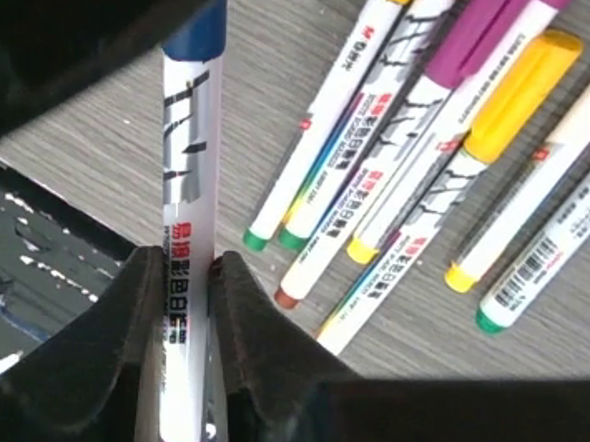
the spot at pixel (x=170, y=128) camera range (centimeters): 12.3
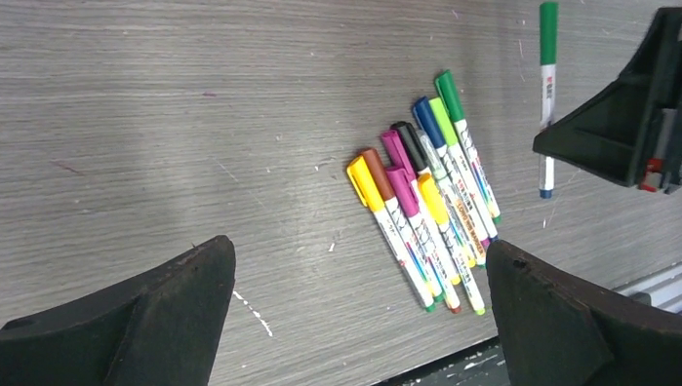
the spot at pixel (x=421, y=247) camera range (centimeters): 33.2
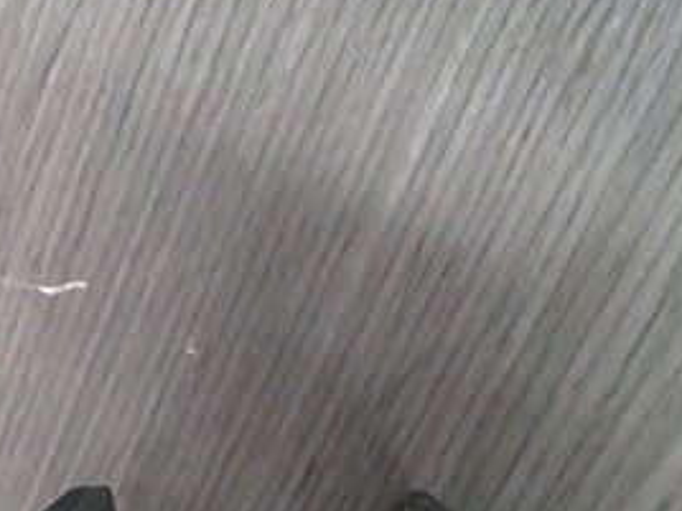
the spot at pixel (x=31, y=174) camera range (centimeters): 16.2
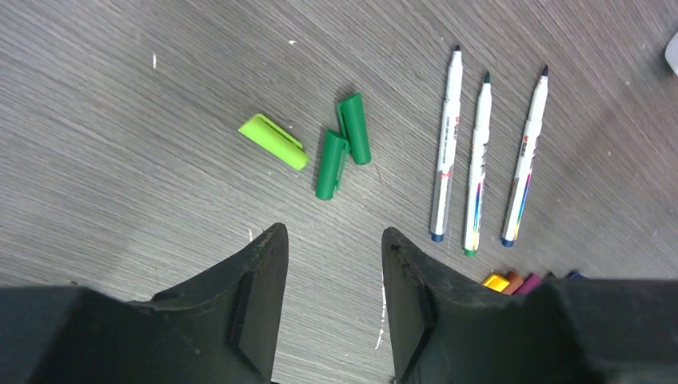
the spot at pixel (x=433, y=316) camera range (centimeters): 6.6
